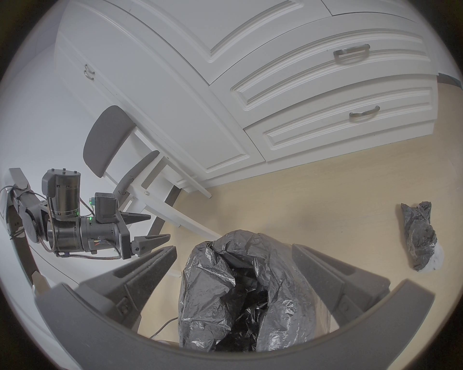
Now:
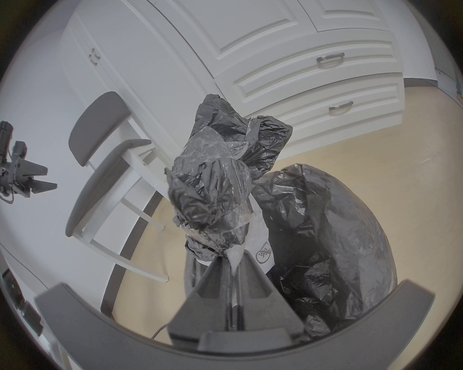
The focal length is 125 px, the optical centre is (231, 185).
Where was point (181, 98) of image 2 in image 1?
[180, 108]
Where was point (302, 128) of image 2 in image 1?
[317, 136]
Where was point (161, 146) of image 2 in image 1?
[171, 152]
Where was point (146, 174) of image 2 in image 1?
[150, 203]
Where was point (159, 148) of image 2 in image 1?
[169, 154]
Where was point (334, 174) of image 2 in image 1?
[348, 196]
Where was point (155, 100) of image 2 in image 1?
[156, 111]
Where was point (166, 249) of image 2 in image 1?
[181, 247]
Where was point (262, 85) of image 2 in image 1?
[266, 89]
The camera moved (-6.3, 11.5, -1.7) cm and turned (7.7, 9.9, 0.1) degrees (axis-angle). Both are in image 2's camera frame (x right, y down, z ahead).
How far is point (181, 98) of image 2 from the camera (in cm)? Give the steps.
Match in image 1: (180, 108)
Lens distortion: too large to triangulate
Depth by eye ≈ 42.7 cm
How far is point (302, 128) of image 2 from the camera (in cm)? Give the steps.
Match in image 1: (317, 136)
Lens distortion: too large to triangulate
Depth by eye ≈ 43.7 cm
